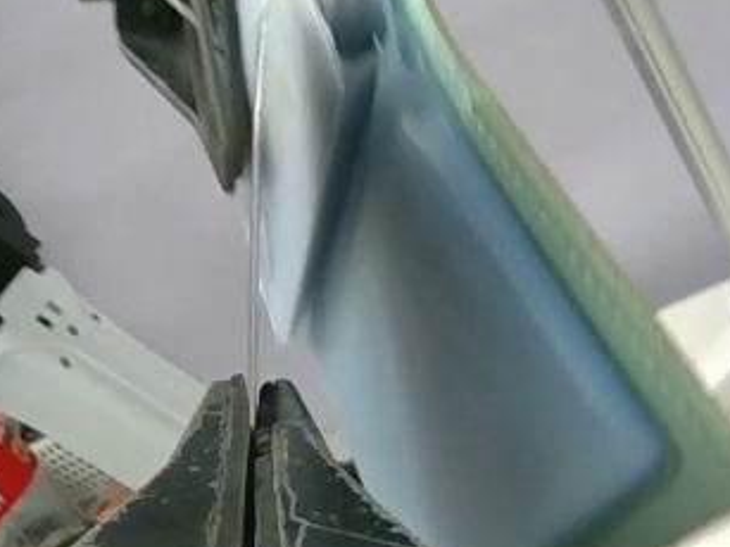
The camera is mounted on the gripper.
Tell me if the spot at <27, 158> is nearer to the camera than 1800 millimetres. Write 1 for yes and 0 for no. 1
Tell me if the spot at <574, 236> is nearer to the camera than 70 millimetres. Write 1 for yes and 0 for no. 0
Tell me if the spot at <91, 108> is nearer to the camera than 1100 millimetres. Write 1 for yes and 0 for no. 1
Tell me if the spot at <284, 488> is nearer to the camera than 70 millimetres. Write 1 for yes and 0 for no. 0
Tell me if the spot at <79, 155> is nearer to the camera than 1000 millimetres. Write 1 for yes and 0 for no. 1
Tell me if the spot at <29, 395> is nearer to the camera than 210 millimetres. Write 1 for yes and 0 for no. 0
